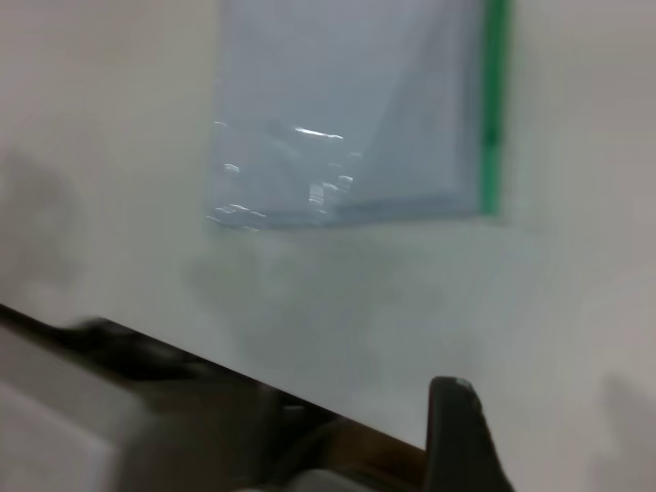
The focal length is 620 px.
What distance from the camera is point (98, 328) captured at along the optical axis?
53.5 centimetres

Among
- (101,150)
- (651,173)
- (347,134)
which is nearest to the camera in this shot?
(651,173)

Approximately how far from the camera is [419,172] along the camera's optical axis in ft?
1.351

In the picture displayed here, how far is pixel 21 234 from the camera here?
0.600 meters

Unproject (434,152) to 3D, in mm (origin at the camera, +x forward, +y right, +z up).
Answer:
(409, 73, 65)

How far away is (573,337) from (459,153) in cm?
13.2

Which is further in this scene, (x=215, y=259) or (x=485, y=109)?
(x=215, y=259)

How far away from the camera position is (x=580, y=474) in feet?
1.136

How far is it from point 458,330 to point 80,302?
0.337 meters

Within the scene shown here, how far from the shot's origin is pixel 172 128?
527 mm

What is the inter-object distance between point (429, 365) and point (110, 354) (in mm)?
278

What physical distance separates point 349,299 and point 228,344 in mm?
106

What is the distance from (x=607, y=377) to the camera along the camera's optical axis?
347mm

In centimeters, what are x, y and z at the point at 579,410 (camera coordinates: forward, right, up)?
(35.1, 14.3, -8.9)

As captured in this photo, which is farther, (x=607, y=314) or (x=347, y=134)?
(x=347, y=134)

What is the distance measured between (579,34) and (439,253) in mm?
155

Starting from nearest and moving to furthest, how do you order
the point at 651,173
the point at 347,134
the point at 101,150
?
the point at 651,173 < the point at 347,134 < the point at 101,150

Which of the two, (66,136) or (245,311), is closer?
(245,311)

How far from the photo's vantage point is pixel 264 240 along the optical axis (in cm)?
46.7

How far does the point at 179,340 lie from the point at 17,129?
0.300 m

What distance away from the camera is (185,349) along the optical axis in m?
0.488

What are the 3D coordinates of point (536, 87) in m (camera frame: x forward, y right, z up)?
(0.385, 0.131, 0.100)

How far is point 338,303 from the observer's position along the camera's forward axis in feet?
1.412
